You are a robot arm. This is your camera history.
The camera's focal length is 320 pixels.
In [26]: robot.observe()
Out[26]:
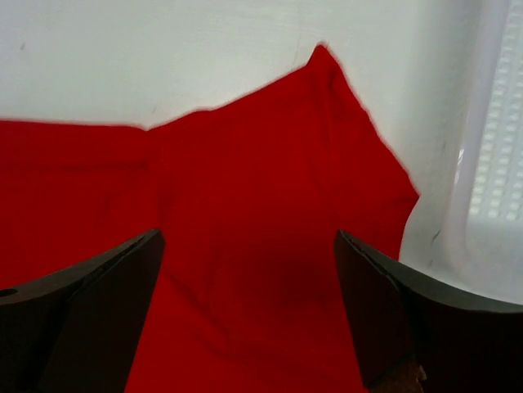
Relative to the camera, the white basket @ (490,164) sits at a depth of 27.9 centimetres.
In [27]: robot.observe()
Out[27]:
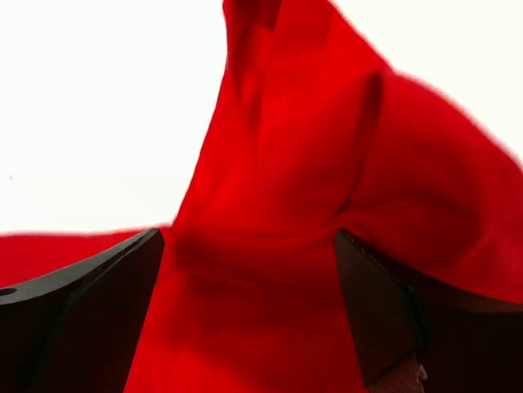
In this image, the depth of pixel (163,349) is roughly 17.2 centimetres.
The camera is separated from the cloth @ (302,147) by 13.6 centimetres.
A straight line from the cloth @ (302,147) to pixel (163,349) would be 13.0 centimetres long.
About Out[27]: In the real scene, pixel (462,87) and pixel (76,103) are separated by 21.1 centimetres, point to point.
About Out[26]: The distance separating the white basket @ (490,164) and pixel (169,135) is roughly 29.1 centimetres.
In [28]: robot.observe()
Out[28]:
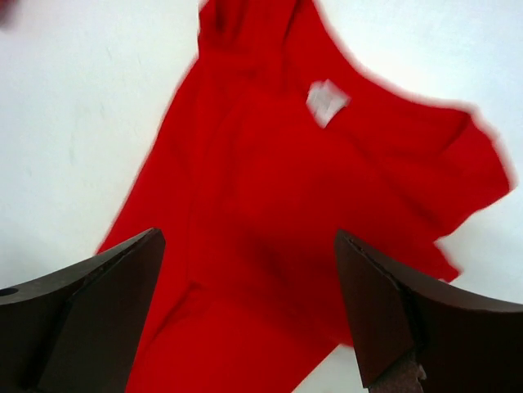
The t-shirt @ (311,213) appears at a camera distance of 25.7 centimetres.
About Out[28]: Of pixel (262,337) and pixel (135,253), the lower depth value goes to pixel (135,253).
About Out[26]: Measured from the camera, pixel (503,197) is 28.0 centimetres away.
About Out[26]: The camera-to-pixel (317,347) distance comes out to 30.0 centimetres.
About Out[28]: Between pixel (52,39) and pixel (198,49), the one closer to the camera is pixel (198,49).
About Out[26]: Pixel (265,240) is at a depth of 30.1 centimetres.
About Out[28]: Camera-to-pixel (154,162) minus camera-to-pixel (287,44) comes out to 4.7 centimetres.
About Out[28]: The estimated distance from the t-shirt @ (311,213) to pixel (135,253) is 16.5 centimetres.
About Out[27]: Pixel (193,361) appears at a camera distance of 16.7 centimetres.
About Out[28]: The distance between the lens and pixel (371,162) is 23.8 centimetres.
